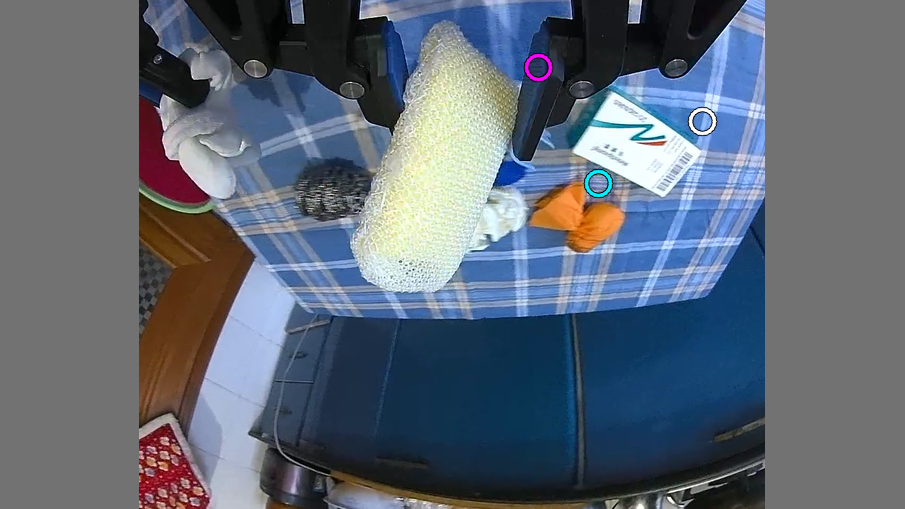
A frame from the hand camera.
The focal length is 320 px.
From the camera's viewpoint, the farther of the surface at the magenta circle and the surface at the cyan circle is the surface at the cyan circle.
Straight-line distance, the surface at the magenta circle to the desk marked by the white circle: 19.5 cm.
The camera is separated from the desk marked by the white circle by 16.8 cm.
